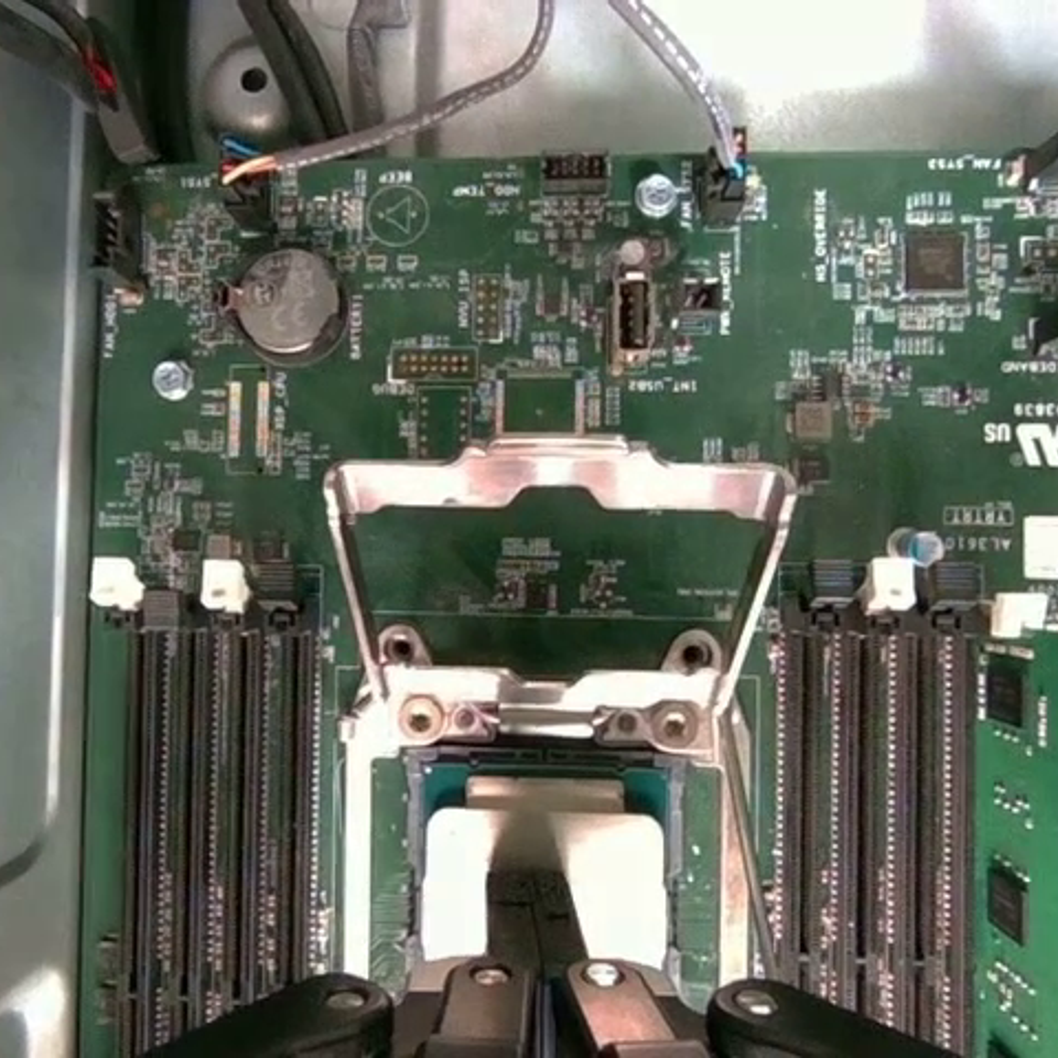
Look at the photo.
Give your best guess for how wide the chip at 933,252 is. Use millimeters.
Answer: 11 millimeters
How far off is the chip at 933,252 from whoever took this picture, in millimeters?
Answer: 163 millimeters
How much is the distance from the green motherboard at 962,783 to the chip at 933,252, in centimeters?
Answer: 9.8 centimeters
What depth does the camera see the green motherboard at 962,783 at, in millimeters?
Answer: 154 millimeters
